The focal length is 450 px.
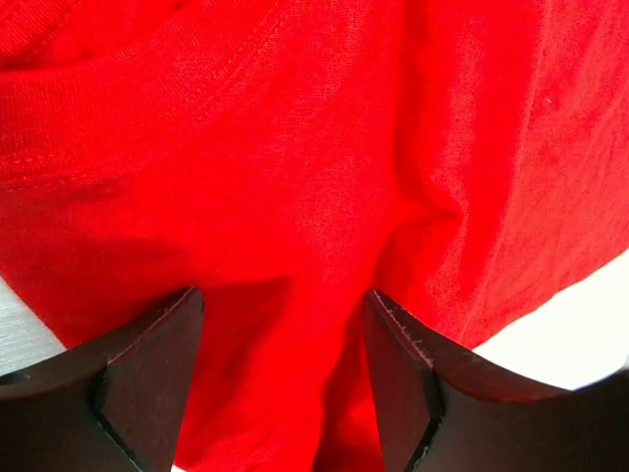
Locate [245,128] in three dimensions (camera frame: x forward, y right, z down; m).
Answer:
(0.130, -0.020, -0.031)

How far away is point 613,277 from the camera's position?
1.452 feet

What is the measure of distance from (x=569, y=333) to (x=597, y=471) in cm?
44.1

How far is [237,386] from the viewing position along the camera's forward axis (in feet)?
0.544

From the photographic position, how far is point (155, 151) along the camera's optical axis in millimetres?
115

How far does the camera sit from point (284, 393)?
0.182 meters

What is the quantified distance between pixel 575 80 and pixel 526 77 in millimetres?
86

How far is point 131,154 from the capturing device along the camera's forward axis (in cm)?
11.1

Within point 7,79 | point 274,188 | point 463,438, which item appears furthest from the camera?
point 274,188

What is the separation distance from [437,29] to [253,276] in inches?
4.24

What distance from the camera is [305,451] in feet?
0.649

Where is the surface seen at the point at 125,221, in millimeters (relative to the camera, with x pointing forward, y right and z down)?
(118, -50, -4)

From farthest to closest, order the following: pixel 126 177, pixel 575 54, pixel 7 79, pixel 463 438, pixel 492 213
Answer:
pixel 575 54, pixel 492 213, pixel 126 177, pixel 7 79, pixel 463 438

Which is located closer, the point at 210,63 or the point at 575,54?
the point at 210,63

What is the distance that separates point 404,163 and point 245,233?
0.074 meters

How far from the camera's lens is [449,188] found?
18.5 cm

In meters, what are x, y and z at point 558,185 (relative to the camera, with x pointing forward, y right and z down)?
(0.282, 0.149, -0.031)

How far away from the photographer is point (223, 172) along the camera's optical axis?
0.131 metres

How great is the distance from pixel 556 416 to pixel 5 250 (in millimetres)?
115

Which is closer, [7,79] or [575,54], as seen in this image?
[7,79]

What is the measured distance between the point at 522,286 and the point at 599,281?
165 mm

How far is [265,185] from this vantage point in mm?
142

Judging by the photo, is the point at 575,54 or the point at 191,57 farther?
the point at 575,54
